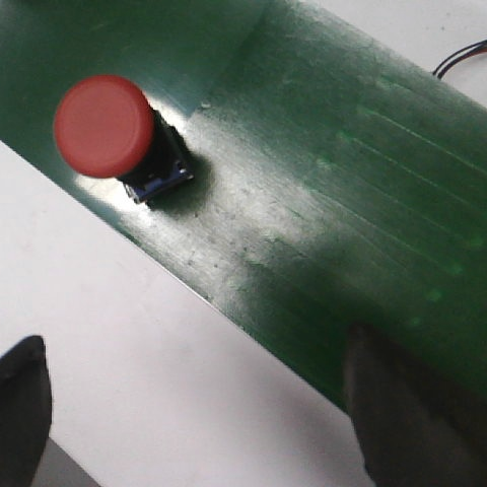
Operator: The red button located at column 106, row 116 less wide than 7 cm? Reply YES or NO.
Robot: YES
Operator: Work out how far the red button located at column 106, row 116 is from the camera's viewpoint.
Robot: 15.3 cm
